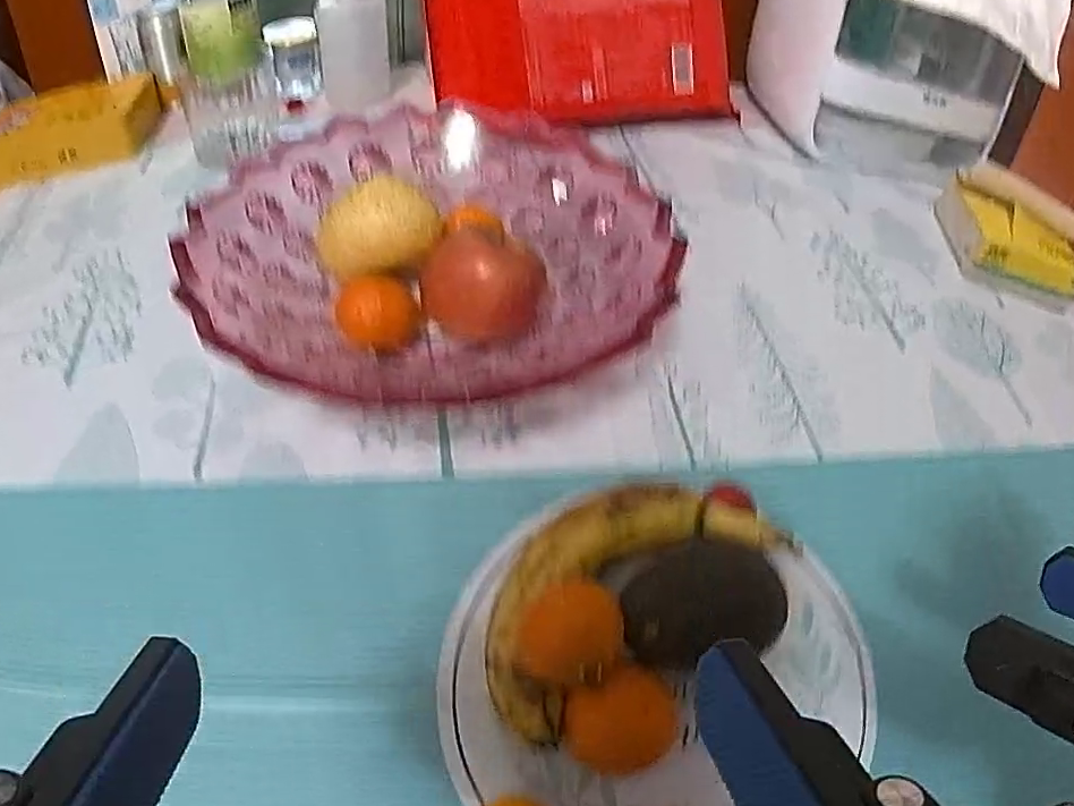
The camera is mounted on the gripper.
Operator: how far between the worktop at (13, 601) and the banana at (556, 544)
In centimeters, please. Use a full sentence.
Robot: A straight line from the worktop at (13, 601) to the banana at (556, 544) would be 26.4 centimeters long.
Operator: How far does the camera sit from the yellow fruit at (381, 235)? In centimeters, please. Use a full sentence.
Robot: The z-distance from the camera to the yellow fruit at (381, 235) is 36.6 centimeters.
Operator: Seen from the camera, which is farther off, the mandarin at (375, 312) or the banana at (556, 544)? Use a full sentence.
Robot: Given the mandarin at (375, 312) and the banana at (556, 544), the farther one from the lens is the mandarin.
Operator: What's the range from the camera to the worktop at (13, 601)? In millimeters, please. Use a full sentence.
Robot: In this image, the depth of the worktop at (13, 601) is roughly 297 millimeters.
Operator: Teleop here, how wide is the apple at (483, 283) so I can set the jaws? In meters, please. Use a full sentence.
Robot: The apple at (483, 283) measures 0.066 meters across.
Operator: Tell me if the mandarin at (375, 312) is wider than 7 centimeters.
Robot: No
